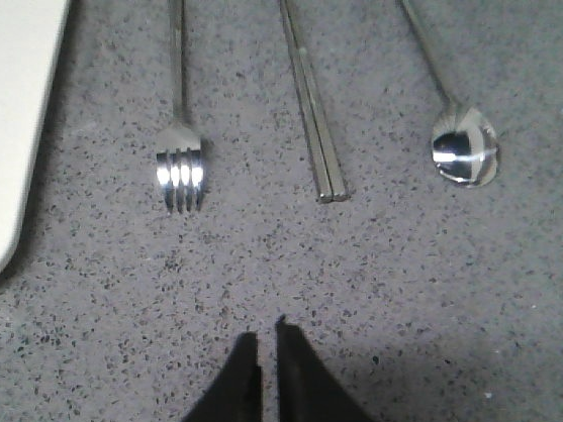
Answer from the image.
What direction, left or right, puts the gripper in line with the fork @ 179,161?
Left.
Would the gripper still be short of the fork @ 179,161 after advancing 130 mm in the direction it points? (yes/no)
Yes.
